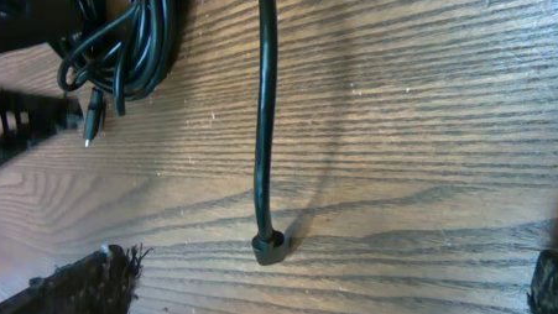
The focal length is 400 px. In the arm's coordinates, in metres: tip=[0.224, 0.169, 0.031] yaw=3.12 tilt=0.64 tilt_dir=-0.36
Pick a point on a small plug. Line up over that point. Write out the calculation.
Small plug: pixel (97, 110)
Spot straight below the gripper: (416, 205)
Error right in the image ≈ -0.217 m
Error up in the image ≈ 0.005 m
Image right, in the arm's axes = (cos(yaw), sin(yaw)) = (cos(3.12), sin(3.12)) = (-1.000, 0.022)
Image up, in the arm's axes = (-sin(yaw), cos(yaw)) = (-0.022, -1.000)
Move = error right × image right + error up × image up = -0.217 × (-1.000, 0.022) + 0.005 × (-0.022, -1.000) = (0.217, -0.010) m
Target = tip + move = (0.224, 0.169) + (0.217, -0.010) = (0.441, 0.159) m
Length of the move = √(0.217² + (-0.010)²) = 0.217 m
Lined up to begin with (within 0.02 m)? 0.217 ≥ 0.02, so no
